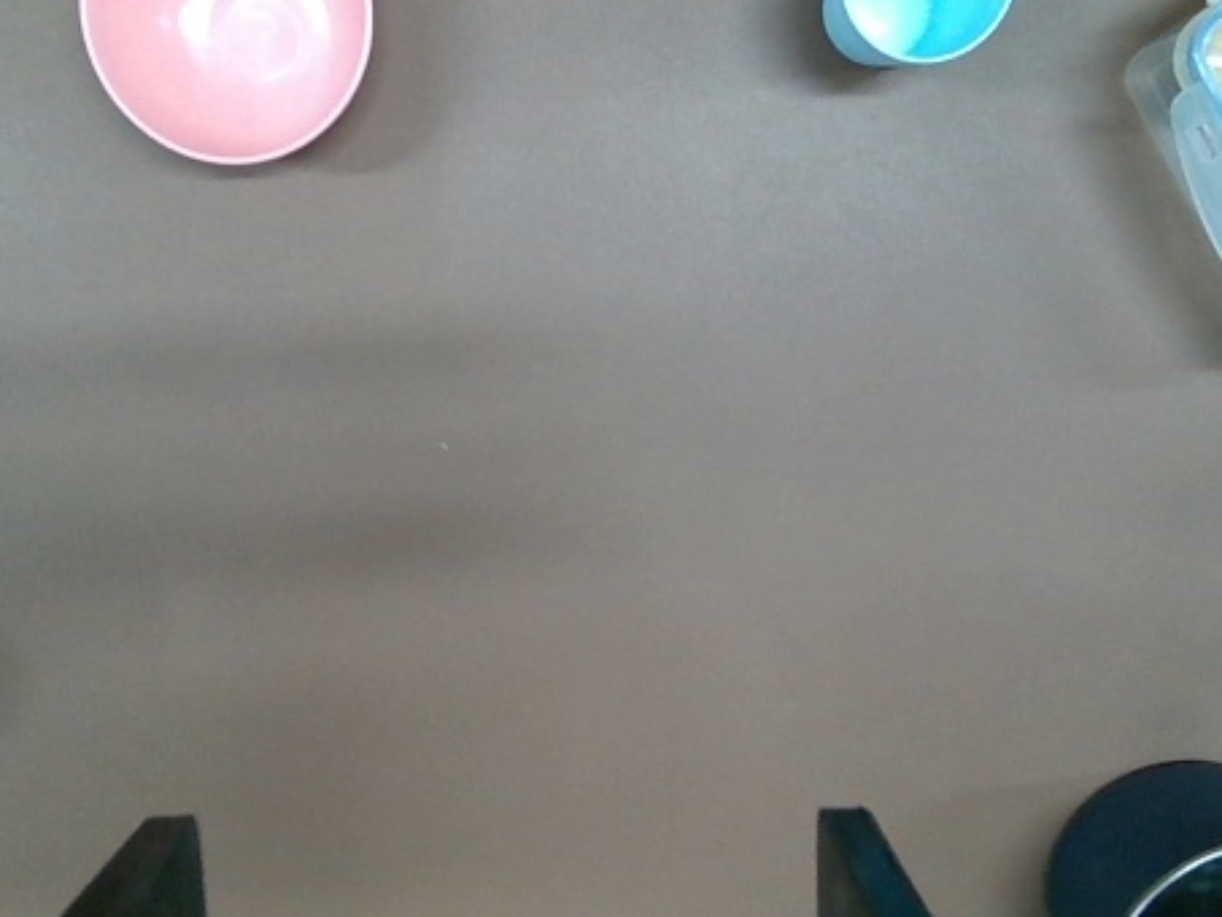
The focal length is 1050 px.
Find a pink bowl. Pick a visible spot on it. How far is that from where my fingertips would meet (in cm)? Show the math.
Where the fingertips would meet: at (515, 823), depth ≈ 16.4 cm
Pink bowl: at (227, 1), depth ≈ 50.6 cm
Ahead = object depth − fingertip depth = 50.6 − 16.4 = 34.2 cm
Right of the fingertips ≈ -16.3 cm
Down from the fingertips ≈ -27.6 cm
Straight-line distance = √(ahead² + right² + down²) = √(34.2² + (-16.3)² + (-27.6)²) = 46.9 cm
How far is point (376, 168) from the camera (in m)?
0.537
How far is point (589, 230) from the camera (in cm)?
54.3
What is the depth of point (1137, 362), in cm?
55.5
